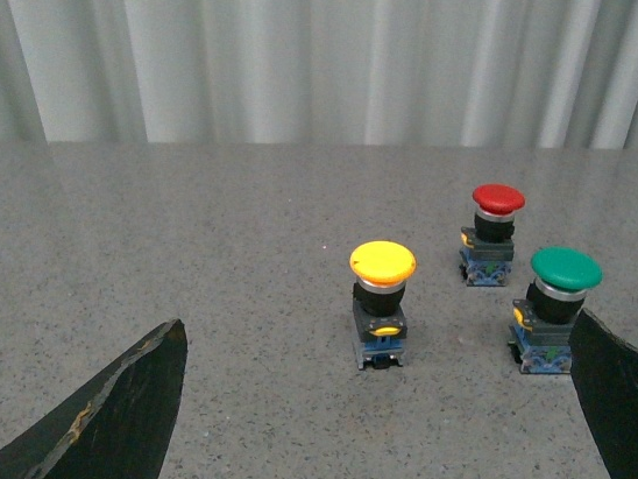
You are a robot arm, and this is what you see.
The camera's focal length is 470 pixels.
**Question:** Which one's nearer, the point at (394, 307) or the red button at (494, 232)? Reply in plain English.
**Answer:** Between the point at (394, 307) and the red button at (494, 232), the one that comes first in depth is the point at (394, 307).

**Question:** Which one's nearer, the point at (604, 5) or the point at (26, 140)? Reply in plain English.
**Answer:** Between the point at (604, 5) and the point at (26, 140), the one that comes first in depth is the point at (604, 5).

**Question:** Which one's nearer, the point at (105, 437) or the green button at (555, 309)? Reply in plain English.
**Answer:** Between the point at (105, 437) and the green button at (555, 309), the one that comes first in depth is the point at (105, 437).

